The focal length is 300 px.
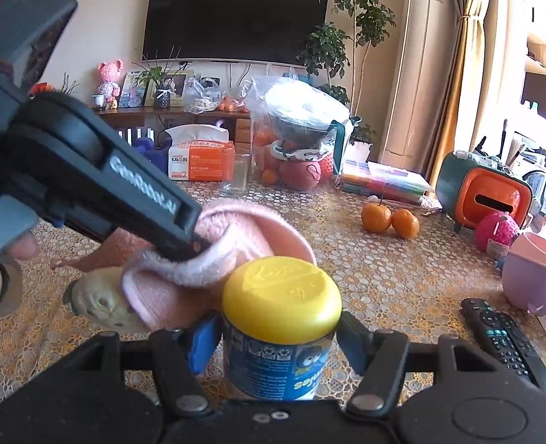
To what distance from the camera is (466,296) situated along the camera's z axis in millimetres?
328

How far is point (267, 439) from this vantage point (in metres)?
0.044

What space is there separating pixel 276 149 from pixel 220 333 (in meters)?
0.495

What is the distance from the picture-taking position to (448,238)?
48.6cm

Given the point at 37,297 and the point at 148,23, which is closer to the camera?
the point at 37,297

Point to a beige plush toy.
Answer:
(99, 303)

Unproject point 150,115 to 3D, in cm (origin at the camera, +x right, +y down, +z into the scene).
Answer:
(-77.9, -68.9, 170.7)

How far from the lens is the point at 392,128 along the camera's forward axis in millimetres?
1644

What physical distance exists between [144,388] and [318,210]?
402 millimetres

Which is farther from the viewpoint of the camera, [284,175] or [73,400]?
[284,175]

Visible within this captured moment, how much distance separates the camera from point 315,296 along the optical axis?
110mm

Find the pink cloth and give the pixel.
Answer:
[239, 234]

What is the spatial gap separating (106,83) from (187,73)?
2.022 ft

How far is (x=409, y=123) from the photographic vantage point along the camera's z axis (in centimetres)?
154.9

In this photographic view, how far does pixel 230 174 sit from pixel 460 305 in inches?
16.40

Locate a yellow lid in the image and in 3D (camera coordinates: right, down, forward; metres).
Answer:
[283, 299], at (0.004, 0.028, 0.107)

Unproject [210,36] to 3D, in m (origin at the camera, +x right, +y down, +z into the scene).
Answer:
(-0.408, -1.205, 1.636)

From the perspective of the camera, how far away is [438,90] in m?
1.362

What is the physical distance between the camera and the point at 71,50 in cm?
167.3

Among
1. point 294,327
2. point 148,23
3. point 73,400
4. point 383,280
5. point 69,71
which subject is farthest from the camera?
point 69,71

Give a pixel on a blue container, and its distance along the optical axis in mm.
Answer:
[279,363], 108 mm
